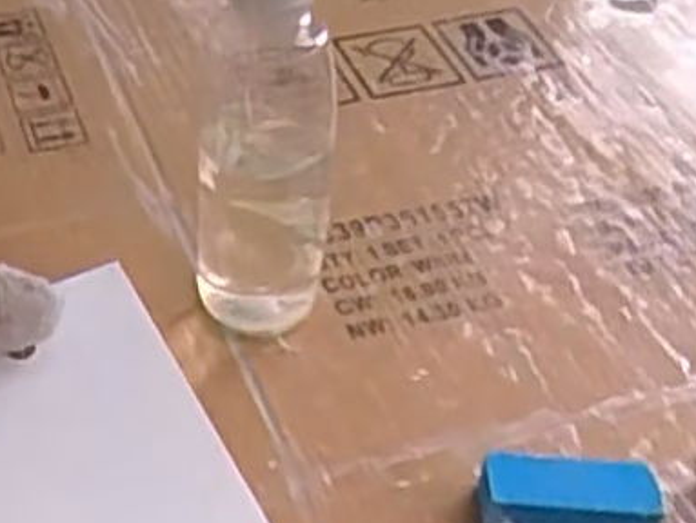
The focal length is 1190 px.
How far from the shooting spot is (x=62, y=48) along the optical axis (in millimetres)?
657

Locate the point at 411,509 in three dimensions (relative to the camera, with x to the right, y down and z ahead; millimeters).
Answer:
(24, 98, 483)

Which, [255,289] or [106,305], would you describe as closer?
[106,305]

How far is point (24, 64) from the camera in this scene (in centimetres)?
64.5

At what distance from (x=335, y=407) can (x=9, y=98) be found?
25.6 centimetres

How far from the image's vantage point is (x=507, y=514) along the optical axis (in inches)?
18.50

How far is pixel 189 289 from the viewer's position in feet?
1.856

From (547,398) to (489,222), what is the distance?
0.105 metres

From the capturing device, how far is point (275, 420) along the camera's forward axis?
509 millimetres

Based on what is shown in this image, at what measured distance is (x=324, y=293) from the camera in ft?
1.805

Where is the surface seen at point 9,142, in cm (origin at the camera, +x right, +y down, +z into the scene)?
(-17.7, -6.2, 60.9)

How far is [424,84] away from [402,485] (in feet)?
0.857

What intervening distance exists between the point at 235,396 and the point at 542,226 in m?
0.185

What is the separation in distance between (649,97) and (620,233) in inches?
4.41

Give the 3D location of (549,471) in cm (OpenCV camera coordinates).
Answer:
(7.6, 8.0, 46.9)

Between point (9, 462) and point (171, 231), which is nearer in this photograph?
point (9, 462)

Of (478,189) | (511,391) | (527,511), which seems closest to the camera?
(527,511)

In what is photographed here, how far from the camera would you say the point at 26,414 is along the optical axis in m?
0.320

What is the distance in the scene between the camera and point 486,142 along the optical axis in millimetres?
637

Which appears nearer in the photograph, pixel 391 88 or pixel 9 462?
pixel 9 462

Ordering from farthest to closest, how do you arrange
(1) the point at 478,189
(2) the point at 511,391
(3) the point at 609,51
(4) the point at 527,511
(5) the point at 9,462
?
(3) the point at 609,51 → (1) the point at 478,189 → (2) the point at 511,391 → (4) the point at 527,511 → (5) the point at 9,462

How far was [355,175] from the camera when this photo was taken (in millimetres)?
599

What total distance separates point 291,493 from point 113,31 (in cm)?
31.1
